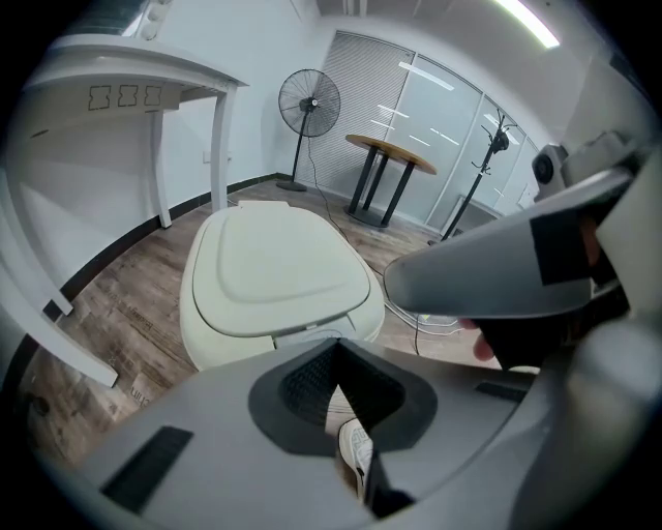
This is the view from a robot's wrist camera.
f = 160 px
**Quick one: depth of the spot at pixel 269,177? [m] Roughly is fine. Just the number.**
1.9

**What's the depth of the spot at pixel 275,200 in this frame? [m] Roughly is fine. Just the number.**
1.4

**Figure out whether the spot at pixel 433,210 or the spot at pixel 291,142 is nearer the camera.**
spot at pixel 291,142

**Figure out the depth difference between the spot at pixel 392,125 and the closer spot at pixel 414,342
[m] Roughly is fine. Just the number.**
0.9

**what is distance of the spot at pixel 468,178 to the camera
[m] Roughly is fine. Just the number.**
1.8

